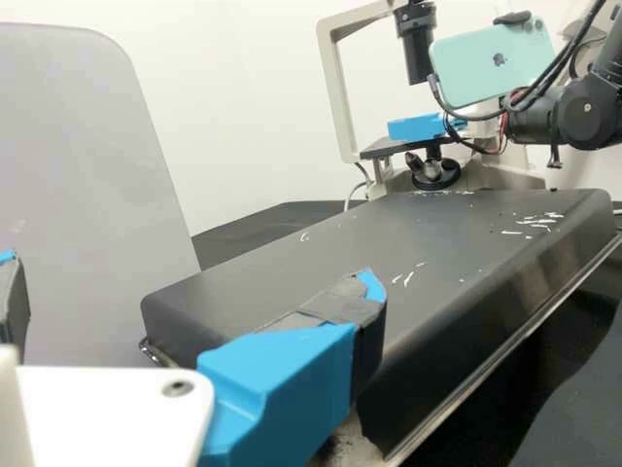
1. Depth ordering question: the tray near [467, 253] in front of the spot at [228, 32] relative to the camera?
Yep.
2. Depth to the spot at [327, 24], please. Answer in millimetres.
624 millimetres or so.
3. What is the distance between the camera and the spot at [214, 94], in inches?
I'd estimate 45.5 inches.
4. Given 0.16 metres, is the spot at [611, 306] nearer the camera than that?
Nope.
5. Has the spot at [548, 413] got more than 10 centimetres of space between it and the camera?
Yep.
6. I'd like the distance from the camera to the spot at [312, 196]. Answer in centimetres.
Depth: 120.5 centimetres.
